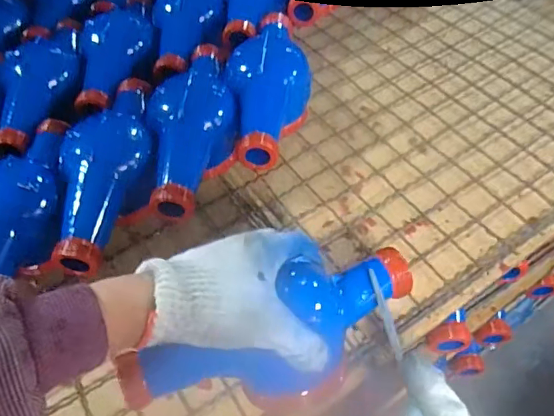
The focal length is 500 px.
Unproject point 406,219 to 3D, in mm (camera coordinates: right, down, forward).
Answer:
(127, 12, 494)

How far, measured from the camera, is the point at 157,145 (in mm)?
480

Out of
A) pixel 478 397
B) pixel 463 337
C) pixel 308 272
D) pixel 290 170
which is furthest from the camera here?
pixel 478 397

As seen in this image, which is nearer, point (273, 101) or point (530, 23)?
point (273, 101)

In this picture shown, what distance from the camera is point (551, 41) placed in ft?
2.084

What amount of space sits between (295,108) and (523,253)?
0.265m

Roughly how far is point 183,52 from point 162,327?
1.257 ft

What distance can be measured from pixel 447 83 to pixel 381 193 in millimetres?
189

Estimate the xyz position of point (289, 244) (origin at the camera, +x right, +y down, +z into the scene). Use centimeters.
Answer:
(0.9, 2.6, 36.0)

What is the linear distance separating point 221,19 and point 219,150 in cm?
21.0

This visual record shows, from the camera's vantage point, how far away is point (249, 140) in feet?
1.559

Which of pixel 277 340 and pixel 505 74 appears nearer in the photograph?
pixel 277 340

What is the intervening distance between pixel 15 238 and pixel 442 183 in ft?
1.341

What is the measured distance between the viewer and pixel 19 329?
24.9 centimetres

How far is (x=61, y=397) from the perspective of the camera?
16.25 inches

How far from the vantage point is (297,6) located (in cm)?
61.4

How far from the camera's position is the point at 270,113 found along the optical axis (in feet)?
1.639

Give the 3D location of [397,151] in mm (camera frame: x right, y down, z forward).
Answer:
(131, -62, 548)

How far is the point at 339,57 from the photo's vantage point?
0.647 meters

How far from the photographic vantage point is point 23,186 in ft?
1.452

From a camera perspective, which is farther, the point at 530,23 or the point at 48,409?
the point at 530,23

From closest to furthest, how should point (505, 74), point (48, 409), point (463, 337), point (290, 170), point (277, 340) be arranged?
point (277, 340), point (48, 409), point (463, 337), point (290, 170), point (505, 74)

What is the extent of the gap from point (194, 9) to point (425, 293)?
16.60 inches
